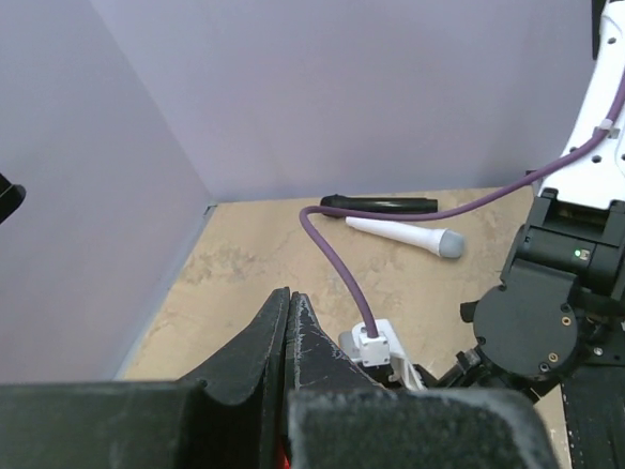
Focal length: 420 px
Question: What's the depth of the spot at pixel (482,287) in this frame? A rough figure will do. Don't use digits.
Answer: Sixty-seven centimetres

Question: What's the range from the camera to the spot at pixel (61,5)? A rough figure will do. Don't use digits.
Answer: Seventy-one centimetres

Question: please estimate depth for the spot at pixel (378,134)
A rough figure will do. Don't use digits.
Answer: Eighty-two centimetres

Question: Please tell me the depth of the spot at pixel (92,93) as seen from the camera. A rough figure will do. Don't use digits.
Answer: Seventy-six centimetres

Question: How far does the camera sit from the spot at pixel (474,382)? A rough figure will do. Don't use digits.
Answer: Thirty-one centimetres

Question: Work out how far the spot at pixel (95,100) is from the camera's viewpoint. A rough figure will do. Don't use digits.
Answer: Seventy-seven centimetres

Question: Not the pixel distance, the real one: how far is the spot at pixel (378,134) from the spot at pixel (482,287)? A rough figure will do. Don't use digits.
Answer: Thirty-five centimetres

